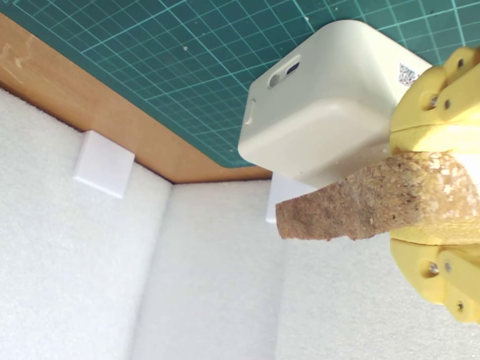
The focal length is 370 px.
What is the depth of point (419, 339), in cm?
32.0
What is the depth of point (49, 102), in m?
0.424
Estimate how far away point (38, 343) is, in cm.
43.4
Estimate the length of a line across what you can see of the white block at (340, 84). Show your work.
Actual size ≈ 11.9 cm
Opposite edges: (283, 175), (375, 29)
Size in pixels = √((375 - 283)² + (175 - 29)²) = 173 px
